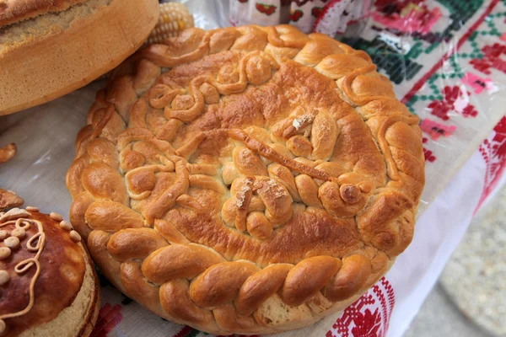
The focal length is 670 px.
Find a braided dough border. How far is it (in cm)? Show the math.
Location: (198, 265)
Edge pixels: (72, 192), (423, 182)
Size in pixels = √((423 - 72)² + (192 - 182)²) = 351 px
Real size ≈ 32.4 cm
Depth = focal length × real size / size in pixels = 670 × 32.4 / 351 = 61.8 cm
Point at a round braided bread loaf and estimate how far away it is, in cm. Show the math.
Location: (246, 177)
Edge pixels: (72, 189), (423, 164)
Size in pixels = √((423 - 72)² + (189 - 164)²) = 352 px
Real size ≈ 33.6 cm
Depth = focal length × real size / size in pixels = 670 × 33.6 / 352 = 64.0 cm
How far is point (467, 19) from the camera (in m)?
0.925
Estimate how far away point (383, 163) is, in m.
0.650
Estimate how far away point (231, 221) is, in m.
0.610
